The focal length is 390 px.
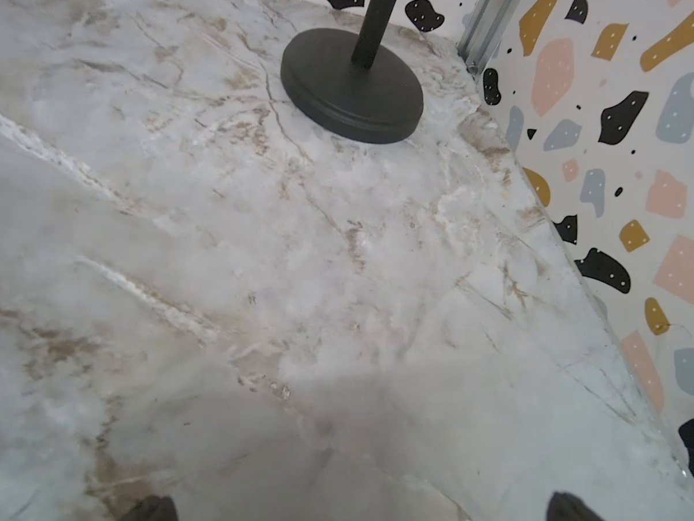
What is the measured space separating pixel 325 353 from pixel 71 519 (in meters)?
0.11

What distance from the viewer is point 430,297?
0.22 metres

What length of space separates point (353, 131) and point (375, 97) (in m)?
0.03

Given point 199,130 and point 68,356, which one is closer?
point 68,356

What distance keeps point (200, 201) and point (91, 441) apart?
11.8 centimetres

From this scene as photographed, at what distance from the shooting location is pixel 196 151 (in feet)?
0.77

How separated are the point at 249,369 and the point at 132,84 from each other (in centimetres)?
18.6

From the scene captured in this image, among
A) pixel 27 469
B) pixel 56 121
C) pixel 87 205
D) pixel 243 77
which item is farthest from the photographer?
pixel 243 77

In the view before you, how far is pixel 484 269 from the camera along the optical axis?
0.25m

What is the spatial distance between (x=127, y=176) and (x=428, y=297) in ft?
0.56

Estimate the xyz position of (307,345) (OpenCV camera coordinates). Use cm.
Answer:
(-1.8, 3.8, 18.3)

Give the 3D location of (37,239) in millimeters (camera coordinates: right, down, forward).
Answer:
(-135, -8, 177)

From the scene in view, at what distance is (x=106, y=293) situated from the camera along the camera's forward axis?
0.17 metres

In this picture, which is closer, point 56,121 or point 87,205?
point 87,205

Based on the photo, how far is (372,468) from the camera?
0.522 feet

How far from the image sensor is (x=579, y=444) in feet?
0.64

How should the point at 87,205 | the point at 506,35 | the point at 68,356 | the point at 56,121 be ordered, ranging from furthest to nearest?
the point at 506,35 → the point at 56,121 → the point at 87,205 → the point at 68,356

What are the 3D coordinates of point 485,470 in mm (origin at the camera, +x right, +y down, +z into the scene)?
(64, 91, 171)

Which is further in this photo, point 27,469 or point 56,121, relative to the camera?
point 56,121

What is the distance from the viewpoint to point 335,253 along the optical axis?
220 millimetres

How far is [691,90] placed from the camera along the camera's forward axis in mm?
281

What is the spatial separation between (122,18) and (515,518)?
366mm

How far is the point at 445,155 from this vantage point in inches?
12.11
